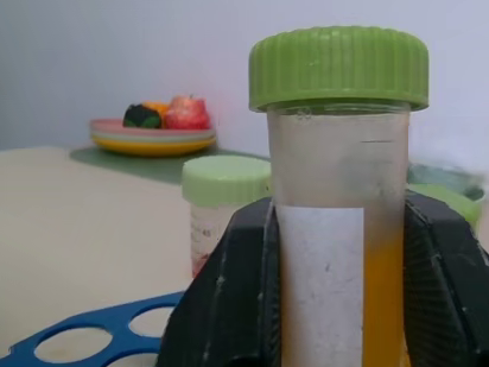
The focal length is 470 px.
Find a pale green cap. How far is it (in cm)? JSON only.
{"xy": [330, 63], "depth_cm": 7.3}
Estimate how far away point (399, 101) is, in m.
0.08
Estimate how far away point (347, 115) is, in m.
0.08
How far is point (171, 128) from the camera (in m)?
0.78
